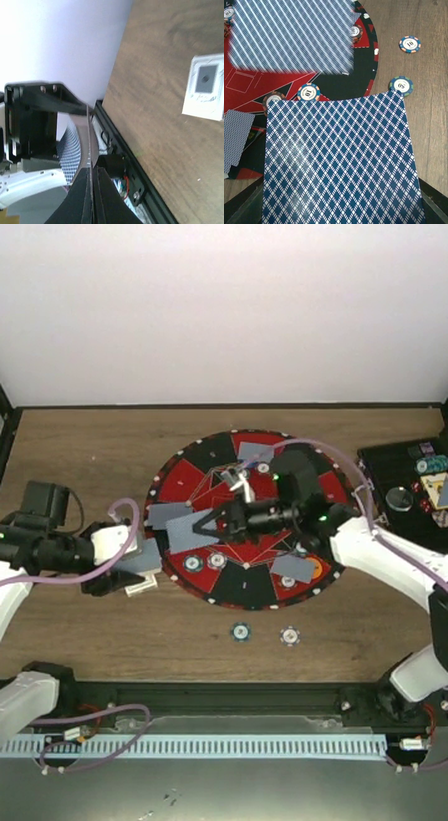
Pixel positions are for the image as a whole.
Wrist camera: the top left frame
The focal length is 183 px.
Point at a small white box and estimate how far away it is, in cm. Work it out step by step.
Position in the image: (212, 86)
Edge pixels: (206, 118), (218, 53)
Size in the image = sqrt((218 - 206)^2 + (118 - 53)^2) = 66 px
Physical size ≈ 9.0 cm
Distance from the camera = focal length * physical size / size in the image = 183 * 9.0 / 66 = 25.0 cm
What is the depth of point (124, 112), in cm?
50.9
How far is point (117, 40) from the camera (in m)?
0.623
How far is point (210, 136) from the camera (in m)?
0.270
